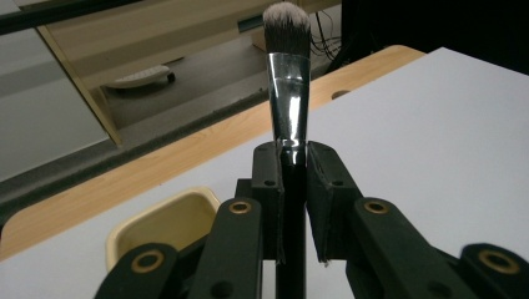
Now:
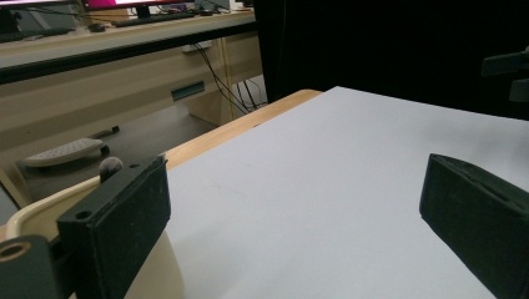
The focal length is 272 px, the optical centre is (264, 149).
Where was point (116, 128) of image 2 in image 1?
[182, 57]
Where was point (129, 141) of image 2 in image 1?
[193, 69]
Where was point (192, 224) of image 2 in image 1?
hidden
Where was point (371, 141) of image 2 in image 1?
[483, 140]
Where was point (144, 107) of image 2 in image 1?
[210, 38]
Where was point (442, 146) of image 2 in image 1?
out of view
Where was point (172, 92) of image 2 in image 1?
[239, 23]
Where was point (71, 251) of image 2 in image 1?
on the gripper
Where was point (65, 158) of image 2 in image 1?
[137, 83]
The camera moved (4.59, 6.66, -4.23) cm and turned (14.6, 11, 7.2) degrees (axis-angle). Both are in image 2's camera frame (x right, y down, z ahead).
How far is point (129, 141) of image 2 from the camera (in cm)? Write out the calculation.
In image 1: (193, 69)
Lens distortion: small
Without the rotation = (193, 69) rotated by (-14.6, -11, -7.2) degrees = (132, 150)
Shift in y = 150 - 141 = 9 px, too small to triangulate
Depth: about 186.2 cm
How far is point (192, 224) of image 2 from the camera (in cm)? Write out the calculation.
In image 1: hidden, so can't triangulate
Depth: about 31.6 cm
